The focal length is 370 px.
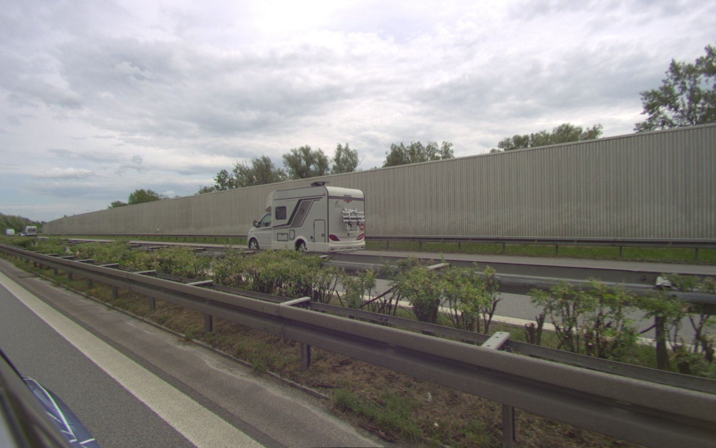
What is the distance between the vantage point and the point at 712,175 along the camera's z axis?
1257 cm

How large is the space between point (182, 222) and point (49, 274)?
93.3 feet

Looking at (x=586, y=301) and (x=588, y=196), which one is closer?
(x=586, y=301)

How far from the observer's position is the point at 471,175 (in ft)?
59.0

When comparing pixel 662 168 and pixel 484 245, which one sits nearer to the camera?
pixel 662 168

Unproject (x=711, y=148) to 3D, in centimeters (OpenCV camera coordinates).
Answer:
(1210, -243, 1255)

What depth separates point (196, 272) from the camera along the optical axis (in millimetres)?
10120

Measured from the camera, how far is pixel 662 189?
13.4 metres

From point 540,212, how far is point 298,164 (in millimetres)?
60469

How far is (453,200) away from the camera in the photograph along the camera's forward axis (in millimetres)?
18575

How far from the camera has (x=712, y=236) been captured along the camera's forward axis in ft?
41.4

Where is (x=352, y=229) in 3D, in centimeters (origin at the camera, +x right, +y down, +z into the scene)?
(2, 20, 1249)

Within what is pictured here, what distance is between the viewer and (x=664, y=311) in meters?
2.50

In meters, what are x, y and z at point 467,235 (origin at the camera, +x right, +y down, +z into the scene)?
(5.61, 0.58, 18.19)

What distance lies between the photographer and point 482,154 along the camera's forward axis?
17.6m

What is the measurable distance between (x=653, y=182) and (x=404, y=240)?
9.45 meters

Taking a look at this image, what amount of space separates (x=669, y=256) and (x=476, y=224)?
7.28m

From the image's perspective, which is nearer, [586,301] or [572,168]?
[586,301]

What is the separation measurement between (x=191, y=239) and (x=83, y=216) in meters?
51.3

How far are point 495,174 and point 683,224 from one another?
6901 millimetres

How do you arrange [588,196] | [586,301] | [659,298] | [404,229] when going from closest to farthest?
[659,298]
[586,301]
[404,229]
[588,196]

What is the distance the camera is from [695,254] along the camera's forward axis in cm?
1212

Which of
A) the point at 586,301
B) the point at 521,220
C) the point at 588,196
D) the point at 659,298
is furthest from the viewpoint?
the point at 521,220
